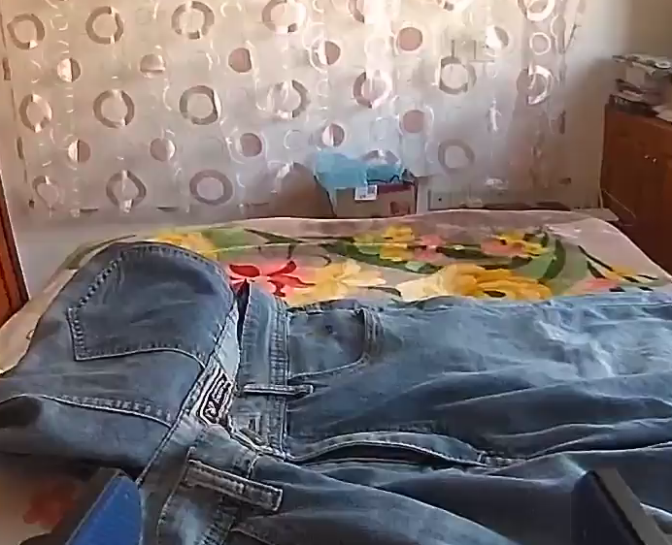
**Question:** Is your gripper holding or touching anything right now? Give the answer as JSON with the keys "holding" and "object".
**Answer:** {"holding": false, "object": null}

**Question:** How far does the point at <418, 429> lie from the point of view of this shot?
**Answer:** Around 0.38 m.

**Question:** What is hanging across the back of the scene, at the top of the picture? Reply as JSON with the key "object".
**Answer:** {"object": "curtain"}

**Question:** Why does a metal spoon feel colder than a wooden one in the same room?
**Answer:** Metal conducts heat away from your hand faster than wood does.

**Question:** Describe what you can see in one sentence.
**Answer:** A pair of blue jeans lies on a bed with a colourful floral cover, in front of a pale curtain patterned with circles, with the blue-tipped gripper at the bottom edge.

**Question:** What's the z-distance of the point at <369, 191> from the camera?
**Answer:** Around 2.08 m.

